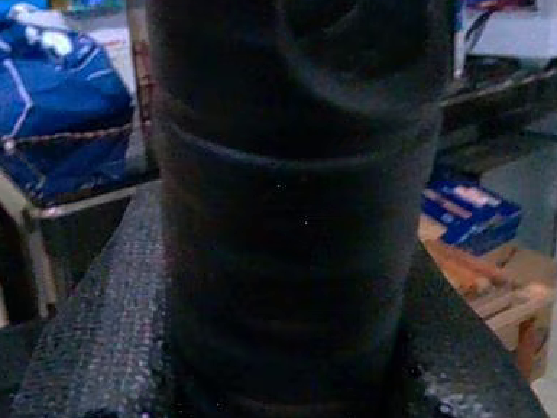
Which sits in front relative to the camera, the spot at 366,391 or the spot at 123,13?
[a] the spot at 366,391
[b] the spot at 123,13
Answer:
[a] the spot at 366,391
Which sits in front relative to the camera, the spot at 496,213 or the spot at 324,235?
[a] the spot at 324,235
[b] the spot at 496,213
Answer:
[a] the spot at 324,235
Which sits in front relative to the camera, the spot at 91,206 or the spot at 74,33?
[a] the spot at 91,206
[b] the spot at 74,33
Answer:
[a] the spot at 91,206
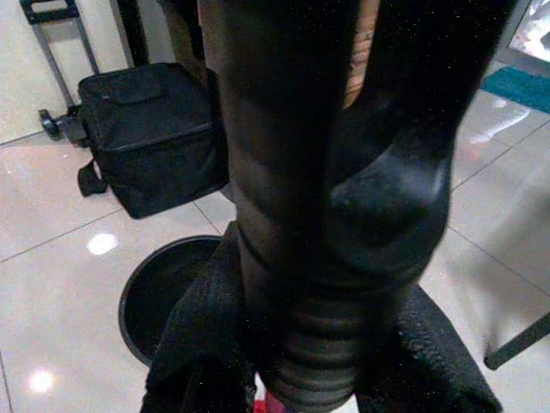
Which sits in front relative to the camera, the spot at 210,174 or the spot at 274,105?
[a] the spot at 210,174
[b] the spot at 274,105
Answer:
[b] the spot at 274,105
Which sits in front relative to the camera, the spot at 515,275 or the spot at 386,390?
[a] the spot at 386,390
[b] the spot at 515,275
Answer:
[a] the spot at 386,390
